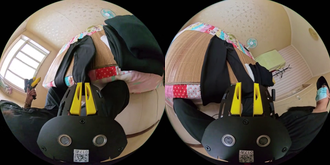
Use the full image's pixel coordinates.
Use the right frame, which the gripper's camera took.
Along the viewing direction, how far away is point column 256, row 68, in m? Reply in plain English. Looking through the camera, point column 256, row 68 is about 0.761m away.
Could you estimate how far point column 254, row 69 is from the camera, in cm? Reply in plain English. In this image, the depth of point column 254, row 69 is roughly 76.7cm.
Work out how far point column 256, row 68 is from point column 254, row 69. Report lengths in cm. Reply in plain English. Taking depth into account, point column 256, row 68 and point column 254, row 69 are 2.4cm apart.
